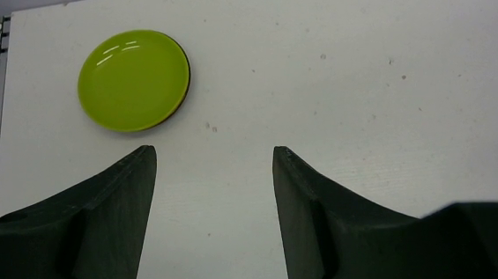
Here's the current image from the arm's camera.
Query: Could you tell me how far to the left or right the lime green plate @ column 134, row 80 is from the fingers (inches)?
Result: left by 4.7 inches
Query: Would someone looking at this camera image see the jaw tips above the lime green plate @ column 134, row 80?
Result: no
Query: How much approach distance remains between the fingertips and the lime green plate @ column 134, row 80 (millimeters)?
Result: 255 millimeters
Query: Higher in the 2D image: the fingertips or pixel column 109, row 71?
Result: pixel column 109, row 71
